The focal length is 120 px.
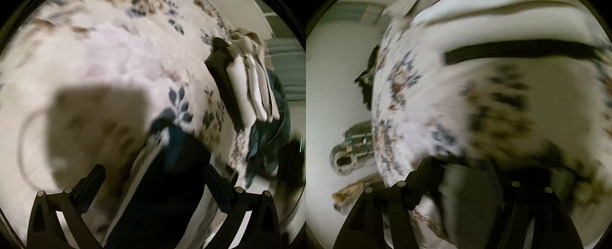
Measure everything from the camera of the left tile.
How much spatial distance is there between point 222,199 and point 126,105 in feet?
0.410

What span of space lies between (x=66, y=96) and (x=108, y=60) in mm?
58

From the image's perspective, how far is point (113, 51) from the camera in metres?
0.107

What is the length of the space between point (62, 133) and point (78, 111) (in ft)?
0.089

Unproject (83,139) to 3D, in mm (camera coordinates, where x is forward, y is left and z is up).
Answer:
(100, 68, -11)

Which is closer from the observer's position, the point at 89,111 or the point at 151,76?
the point at 89,111

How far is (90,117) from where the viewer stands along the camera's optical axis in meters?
0.102

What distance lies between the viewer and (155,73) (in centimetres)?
14.2

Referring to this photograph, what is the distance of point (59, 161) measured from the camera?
84 millimetres

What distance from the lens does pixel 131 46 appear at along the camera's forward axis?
120 mm

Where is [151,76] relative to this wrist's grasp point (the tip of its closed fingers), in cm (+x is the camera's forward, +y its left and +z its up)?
(0.9, 0.2, 10.0)

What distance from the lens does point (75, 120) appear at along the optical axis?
0.094 meters

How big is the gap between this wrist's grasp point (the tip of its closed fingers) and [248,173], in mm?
863

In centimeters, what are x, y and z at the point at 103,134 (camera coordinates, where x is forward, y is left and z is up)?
(11.1, 5.1, -0.6)

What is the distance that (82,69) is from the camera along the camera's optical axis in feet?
0.302

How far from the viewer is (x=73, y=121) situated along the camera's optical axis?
0.093 meters

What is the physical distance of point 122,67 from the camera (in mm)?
117

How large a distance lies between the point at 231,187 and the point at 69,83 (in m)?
0.163

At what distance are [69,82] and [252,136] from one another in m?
0.871

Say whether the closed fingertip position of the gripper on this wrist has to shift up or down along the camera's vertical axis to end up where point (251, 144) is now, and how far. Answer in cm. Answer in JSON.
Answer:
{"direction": "down", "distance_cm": 6.8}

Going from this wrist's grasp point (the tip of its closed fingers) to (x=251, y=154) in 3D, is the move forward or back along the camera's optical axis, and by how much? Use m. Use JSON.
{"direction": "forward", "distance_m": 0.428}

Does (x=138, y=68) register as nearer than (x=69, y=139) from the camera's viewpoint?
No

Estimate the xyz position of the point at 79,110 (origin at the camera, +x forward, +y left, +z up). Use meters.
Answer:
(0.095, 0.072, 0.017)

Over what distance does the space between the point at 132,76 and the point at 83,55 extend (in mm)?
63

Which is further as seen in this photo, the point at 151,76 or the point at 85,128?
the point at 151,76
